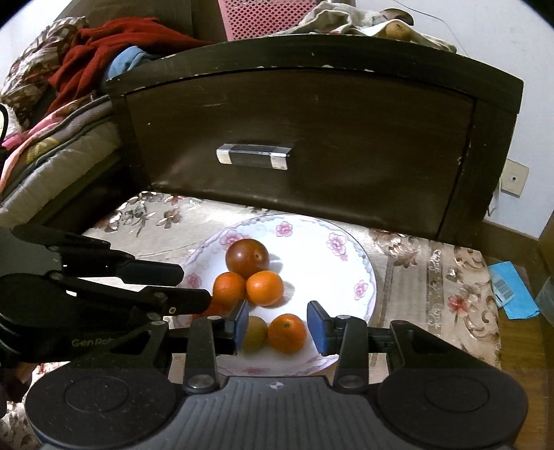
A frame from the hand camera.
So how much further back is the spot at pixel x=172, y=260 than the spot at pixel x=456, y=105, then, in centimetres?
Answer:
13.3 centimetres
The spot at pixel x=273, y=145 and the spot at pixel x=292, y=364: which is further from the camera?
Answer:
the spot at pixel x=273, y=145
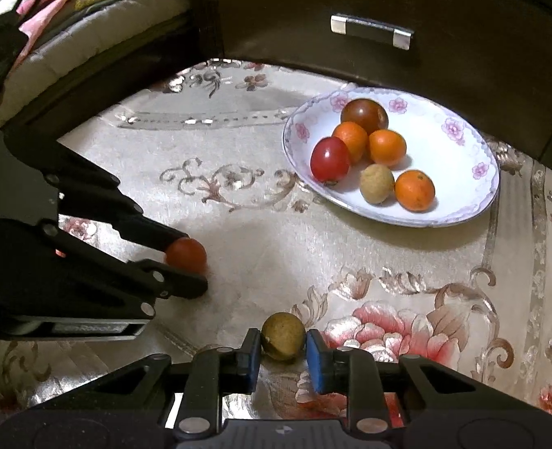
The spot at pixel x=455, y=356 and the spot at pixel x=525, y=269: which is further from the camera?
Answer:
the spot at pixel x=525, y=269
